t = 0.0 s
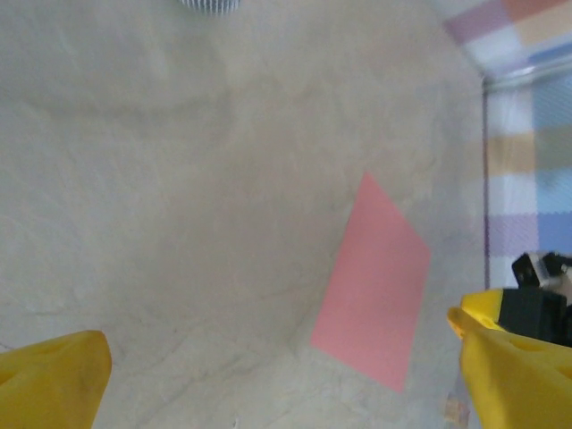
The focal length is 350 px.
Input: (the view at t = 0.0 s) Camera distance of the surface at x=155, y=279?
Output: That's 8.6 inches.
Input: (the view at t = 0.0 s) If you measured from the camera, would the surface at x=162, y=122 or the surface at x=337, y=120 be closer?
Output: The surface at x=162, y=122, by the look of it.
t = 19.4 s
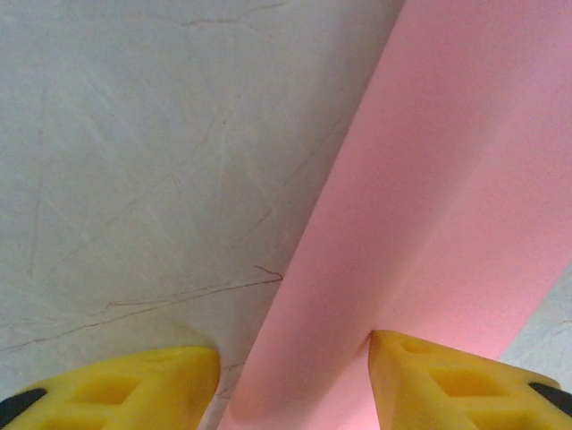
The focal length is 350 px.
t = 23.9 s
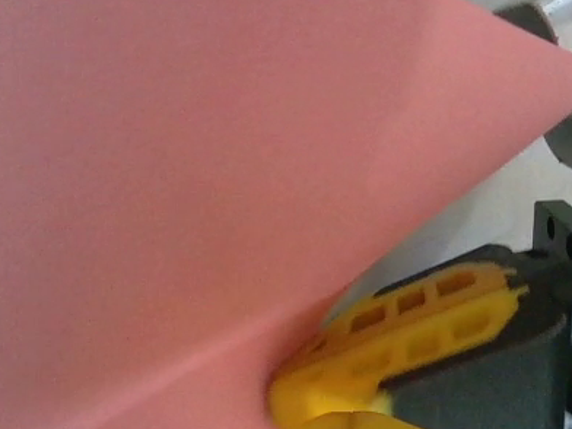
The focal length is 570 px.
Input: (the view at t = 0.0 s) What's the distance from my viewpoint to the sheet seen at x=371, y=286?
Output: Somewhere near 15.4 inches.
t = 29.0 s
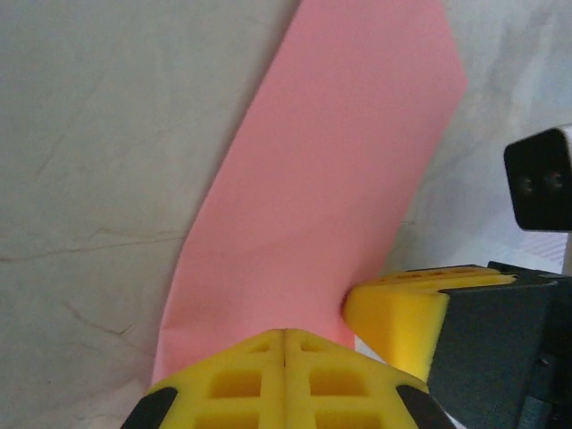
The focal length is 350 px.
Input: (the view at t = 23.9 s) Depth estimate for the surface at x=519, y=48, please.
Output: 4.5 inches, roughly.
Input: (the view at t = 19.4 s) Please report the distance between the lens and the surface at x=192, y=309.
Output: 2.8 inches or so.
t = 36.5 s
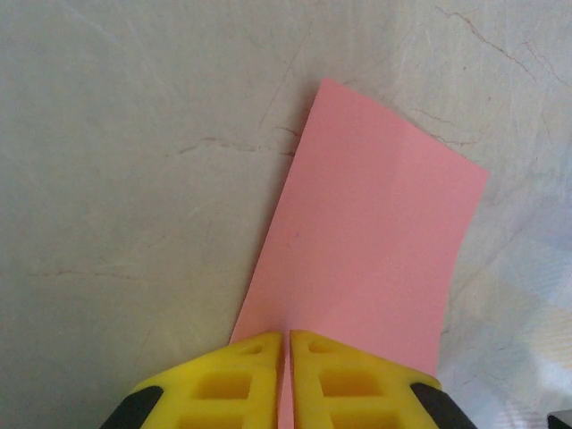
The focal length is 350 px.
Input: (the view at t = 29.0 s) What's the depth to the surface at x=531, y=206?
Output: Maybe 6.0 inches.
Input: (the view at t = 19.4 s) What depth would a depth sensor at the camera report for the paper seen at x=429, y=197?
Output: Maybe 2.7 inches.
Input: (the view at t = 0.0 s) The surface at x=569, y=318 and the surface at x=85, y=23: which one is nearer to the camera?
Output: The surface at x=85, y=23, by the look of it.
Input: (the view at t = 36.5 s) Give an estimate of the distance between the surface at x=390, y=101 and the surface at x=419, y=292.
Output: Best guess: 2.9 inches.
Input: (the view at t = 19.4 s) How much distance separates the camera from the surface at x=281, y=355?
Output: About 3.2 inches from the camera.
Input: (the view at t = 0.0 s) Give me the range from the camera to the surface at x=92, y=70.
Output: It's 7.8 inches away.
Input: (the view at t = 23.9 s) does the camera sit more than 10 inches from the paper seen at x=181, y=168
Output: No
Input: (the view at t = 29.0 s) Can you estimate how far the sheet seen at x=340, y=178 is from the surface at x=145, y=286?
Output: ~2.8 inches
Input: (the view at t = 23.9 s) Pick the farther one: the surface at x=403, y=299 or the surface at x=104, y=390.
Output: The surface at x=403, y=299 is the farther one.
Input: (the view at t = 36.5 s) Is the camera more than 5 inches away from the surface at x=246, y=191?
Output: No
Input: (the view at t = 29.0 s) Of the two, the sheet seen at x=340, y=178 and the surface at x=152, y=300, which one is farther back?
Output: Looks like the sheet seen at x=340, y=178.
